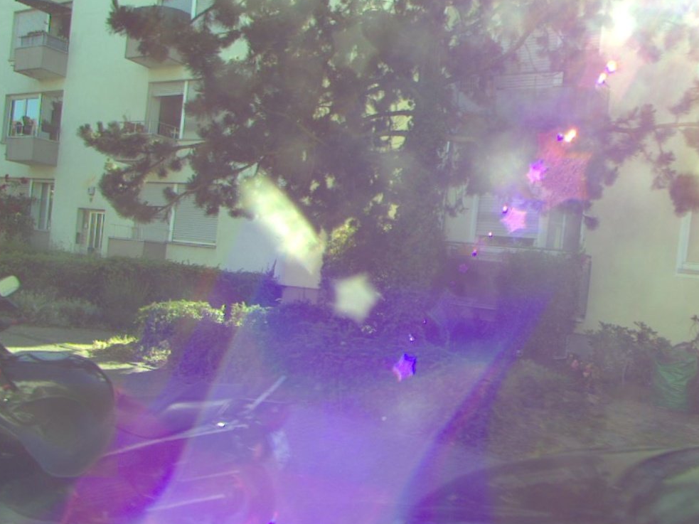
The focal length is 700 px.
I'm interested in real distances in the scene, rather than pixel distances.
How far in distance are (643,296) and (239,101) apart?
8.73 meters

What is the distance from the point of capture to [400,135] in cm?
955

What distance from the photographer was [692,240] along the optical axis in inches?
475

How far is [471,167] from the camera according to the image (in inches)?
350

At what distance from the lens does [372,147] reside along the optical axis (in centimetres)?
883

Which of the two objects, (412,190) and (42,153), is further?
(42,153)

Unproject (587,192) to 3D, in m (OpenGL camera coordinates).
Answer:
(3.78, 1.07, -10.86)

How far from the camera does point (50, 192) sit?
25279 millimetres

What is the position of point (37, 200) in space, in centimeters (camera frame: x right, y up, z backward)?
(-1048, 194, -2554)

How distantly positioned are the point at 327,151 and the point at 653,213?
6767 millimetres

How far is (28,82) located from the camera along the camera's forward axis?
85.0ft

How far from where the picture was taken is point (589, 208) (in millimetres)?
10868

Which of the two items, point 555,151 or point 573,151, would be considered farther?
point 555,151

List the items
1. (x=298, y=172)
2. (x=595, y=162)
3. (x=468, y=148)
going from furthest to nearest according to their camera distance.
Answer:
1. (x=298, y=172)
2. (x=468, y=148)
3. (x=595, y=162)

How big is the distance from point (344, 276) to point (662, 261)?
19.0 feet

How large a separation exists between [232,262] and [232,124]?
10.1 meters

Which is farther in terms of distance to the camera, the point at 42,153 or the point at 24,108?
the point at 24,108

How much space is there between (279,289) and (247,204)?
743 cm

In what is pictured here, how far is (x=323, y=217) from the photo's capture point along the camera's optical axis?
10.5 m

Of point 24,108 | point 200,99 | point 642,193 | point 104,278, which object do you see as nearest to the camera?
point 200,99

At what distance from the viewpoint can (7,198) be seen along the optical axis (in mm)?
24889

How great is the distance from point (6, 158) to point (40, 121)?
67.5 inches

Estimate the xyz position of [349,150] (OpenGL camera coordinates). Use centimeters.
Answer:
(2, 119, -798)
